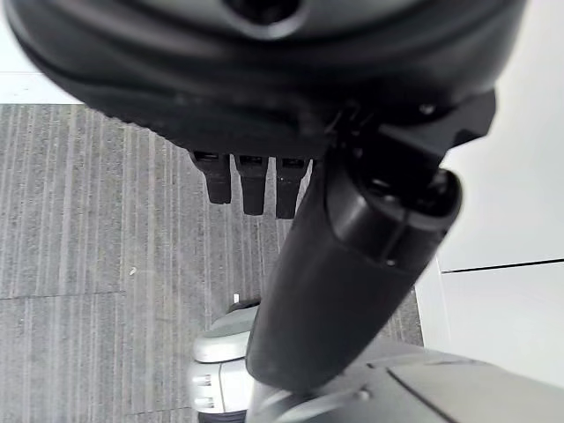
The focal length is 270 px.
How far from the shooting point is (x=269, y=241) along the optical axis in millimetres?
626

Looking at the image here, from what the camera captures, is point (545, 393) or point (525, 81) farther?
point (525, 81)

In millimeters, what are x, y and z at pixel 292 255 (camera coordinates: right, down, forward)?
(0, 8, 61)

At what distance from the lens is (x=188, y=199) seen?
1.990 feet

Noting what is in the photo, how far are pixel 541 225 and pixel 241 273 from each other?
0.521 meters

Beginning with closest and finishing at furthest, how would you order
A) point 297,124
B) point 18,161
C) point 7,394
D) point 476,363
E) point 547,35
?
point 297,124
point 476,363
point 547,35
point 7,394
point 18,161

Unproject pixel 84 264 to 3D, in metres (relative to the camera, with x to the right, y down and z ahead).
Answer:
(-0.423, 0.087, 0.545)

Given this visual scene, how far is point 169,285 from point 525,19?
0.735m

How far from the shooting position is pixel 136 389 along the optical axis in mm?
520

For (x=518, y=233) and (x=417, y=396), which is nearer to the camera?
(x=417, y=396)

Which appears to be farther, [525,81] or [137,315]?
[137,315]

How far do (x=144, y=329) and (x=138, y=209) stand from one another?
25.0 cm

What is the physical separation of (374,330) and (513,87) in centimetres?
48.4

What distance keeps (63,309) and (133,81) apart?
663 mm

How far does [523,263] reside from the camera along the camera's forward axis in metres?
0.381

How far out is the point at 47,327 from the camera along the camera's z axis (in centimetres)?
51.2

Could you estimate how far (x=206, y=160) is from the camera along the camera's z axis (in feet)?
0.353

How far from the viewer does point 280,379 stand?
0.274 feet

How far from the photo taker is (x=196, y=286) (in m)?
0.573

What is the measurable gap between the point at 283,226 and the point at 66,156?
1.628 ft

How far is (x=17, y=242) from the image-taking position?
1.744 feet

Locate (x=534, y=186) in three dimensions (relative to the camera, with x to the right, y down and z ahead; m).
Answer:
(0.325, -0.048, 0.358)

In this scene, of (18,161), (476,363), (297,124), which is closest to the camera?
(297,124)
